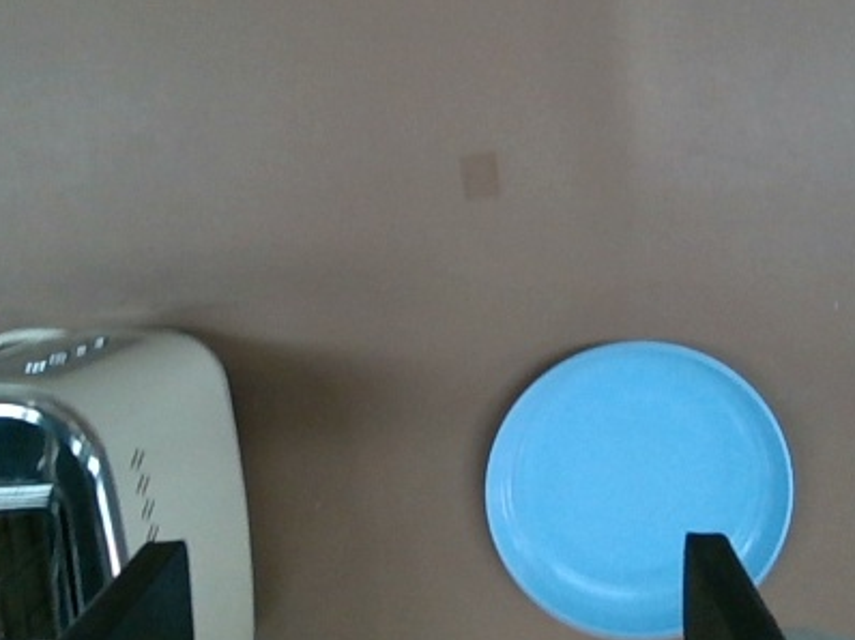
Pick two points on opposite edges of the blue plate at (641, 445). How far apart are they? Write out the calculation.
Actual size ≈ 19.8 cm
Edge pixels: (509, 570), (764, 403)
Apparent size = sqrt((764 - 509)^2 + (570 - 403)^2) = 305 px
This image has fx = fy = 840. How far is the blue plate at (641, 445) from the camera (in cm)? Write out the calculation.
Depth = focal length * actual size / apparent size = 840 * 19.8 / 305 = 54.5 cm
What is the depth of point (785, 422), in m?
0.551
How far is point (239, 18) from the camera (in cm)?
53.8
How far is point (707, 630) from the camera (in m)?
0.131
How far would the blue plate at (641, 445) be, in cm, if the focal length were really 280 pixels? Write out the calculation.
Depth = focal length * actual size / apparent size = 280 * 19.8 / 305 = 18.2 cm
